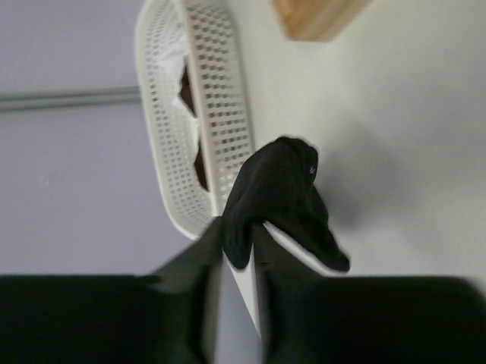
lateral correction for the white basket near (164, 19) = 12.5 centimeters to the left
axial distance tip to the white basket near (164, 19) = 40.8 centimeters
